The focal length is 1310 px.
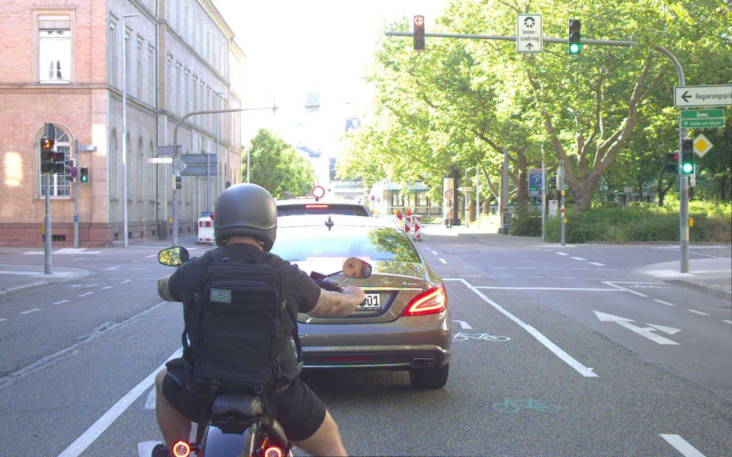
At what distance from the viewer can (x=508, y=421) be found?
9324 mm

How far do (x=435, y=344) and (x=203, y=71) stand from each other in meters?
62.5

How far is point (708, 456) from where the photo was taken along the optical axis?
8.14m

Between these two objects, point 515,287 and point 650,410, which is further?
point 515,287

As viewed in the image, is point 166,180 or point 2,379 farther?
point 166,180

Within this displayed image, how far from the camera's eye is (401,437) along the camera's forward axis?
28.3 ft

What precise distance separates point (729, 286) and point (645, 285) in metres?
1.94

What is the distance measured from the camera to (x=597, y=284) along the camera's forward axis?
26.3m

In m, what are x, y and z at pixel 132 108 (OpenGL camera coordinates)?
(-9.07, 4.51, -51.37)

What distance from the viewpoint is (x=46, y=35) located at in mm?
48358

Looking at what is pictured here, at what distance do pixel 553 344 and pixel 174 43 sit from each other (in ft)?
159

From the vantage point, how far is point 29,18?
158 ft

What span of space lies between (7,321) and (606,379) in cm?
956

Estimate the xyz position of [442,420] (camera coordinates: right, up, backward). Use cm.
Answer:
(56, -139, -927)

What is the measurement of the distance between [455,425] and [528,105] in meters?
51.1

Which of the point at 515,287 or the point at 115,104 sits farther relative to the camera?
the point at 115,104

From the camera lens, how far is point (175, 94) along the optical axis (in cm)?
6076

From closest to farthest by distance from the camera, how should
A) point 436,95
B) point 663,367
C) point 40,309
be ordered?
point 663,367, point 40,309, point 436,95

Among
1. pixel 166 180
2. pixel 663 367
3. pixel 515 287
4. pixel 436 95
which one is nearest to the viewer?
pixel 663 367

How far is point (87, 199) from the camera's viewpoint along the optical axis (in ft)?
159

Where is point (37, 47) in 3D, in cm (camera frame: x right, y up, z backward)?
(-1207, 648, -4834)

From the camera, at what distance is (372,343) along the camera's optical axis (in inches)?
378

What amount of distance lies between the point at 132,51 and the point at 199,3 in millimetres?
19019
